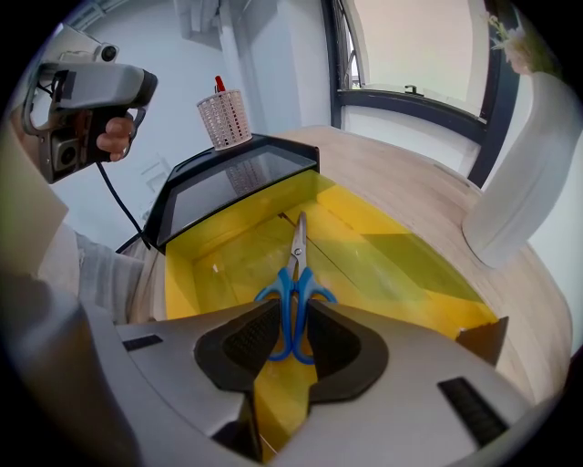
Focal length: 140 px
Find the depth of the wooden table located at <409, 173>. Measure in cm.
23.5 cm
I want the one farther from the camera, the spot at <207, 256> or the yellow container located at <400, 245>.
the spot at <207, 256>
I need the depth offset of the spot at <302, 114> relative to the black tray located at <237, 183>, please. Measure in cm.
56.0 cm
Out of the spot at <222, 149> and the spot at <280, 181>, which is closer in?
the spot at <280, 181>
Between the scissors located at <296, 275> and the spot at <296, 150>, which is at greater depth?
the spot at <296, 150>
